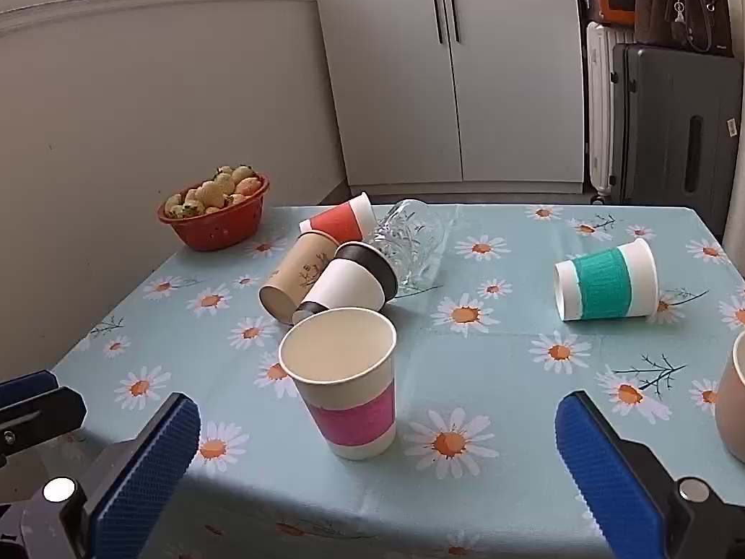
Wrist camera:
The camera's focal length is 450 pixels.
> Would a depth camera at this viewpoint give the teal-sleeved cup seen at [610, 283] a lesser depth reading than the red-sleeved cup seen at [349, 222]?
yes
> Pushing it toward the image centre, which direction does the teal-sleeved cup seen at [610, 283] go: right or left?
left
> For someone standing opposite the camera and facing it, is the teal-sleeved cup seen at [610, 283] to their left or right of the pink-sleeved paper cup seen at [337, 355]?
left
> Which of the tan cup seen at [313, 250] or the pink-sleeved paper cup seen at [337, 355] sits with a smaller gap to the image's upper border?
the tan cup
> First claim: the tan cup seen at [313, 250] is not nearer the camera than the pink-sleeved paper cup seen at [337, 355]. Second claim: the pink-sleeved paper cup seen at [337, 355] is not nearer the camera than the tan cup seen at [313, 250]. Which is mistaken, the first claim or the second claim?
the second claim
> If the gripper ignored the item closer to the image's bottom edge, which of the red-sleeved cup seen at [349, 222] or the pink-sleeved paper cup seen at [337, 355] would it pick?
the red-sleeved cup
